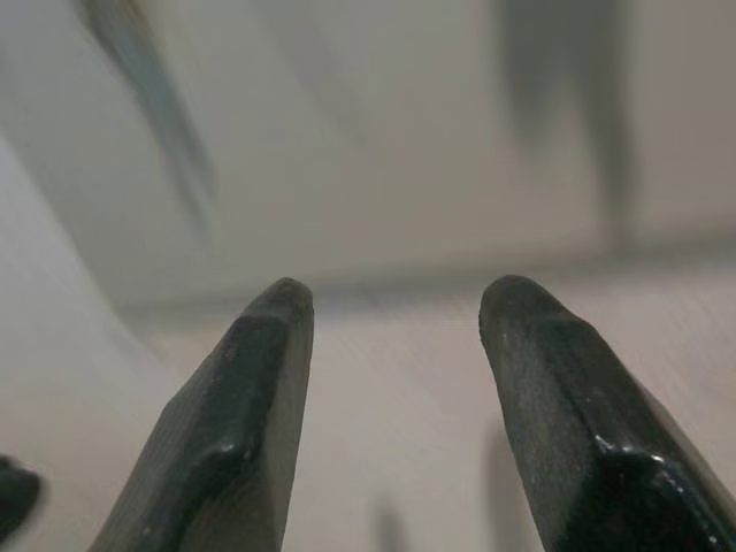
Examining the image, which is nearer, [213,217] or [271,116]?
[271,116]

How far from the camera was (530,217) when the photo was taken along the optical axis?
0.352 feet

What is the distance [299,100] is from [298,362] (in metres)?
0.070

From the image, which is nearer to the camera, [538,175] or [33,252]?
[538,175]

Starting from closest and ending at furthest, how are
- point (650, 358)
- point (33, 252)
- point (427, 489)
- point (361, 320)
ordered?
point (650, 358) < point (361, 320) < point (427, 489) < point (33, 252)

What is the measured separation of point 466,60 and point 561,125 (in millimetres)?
24

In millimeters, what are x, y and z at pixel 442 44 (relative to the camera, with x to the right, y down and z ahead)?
(15, -47, 97)

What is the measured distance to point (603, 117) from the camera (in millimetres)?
92

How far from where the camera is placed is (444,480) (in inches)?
6.74

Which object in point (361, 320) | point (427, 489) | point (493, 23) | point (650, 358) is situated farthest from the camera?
point (427, 489)

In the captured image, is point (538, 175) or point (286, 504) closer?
point (286, 504)

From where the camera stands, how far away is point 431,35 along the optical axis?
9.7 cm

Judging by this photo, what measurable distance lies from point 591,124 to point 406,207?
0.150 feet

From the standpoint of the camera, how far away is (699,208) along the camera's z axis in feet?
0.305

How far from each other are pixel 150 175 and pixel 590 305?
5.43 inches

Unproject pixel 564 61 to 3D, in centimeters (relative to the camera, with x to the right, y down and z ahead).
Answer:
(3.8, -4.1, 9.0)

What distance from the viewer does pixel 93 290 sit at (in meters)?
0.209

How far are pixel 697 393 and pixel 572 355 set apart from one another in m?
0.075

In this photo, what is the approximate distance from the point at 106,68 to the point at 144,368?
0.471ft

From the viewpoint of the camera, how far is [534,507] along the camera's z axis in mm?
73

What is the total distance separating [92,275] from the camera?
0.202 metres

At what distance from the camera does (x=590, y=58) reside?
8.8 cm

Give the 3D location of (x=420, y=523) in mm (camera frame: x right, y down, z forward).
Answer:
(21, 105, 192)
